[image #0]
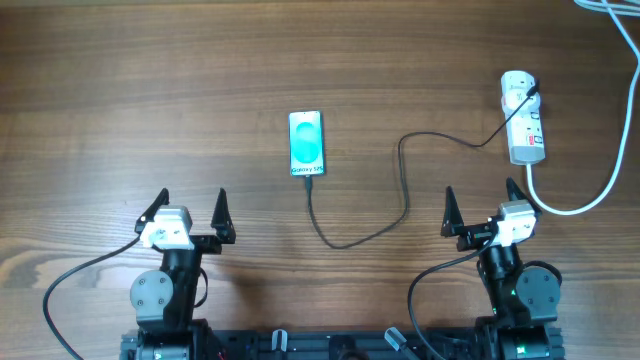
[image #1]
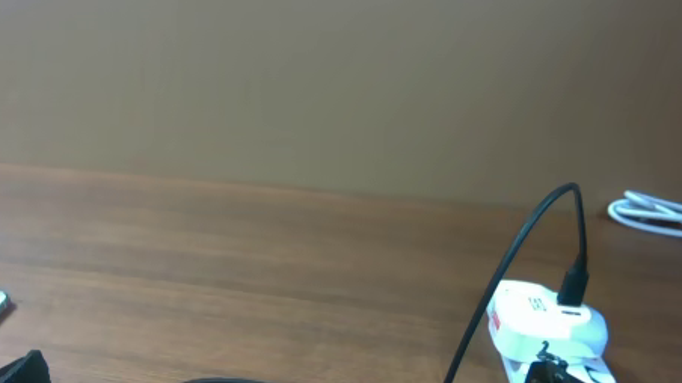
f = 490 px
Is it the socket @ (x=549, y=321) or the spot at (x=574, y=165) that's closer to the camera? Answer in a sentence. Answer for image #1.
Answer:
It looks like the socket @ (x=549, y=321) is nearer.
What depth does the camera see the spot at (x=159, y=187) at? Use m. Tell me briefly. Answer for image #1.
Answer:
0.610 metres.
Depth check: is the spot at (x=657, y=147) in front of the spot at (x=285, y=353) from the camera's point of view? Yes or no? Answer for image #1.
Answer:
no
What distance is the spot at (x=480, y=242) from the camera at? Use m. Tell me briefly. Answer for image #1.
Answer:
Roughly 0.554 metres from the viewpoint.
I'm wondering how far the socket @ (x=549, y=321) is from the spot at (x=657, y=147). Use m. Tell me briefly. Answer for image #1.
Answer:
Around 0.385 metres.
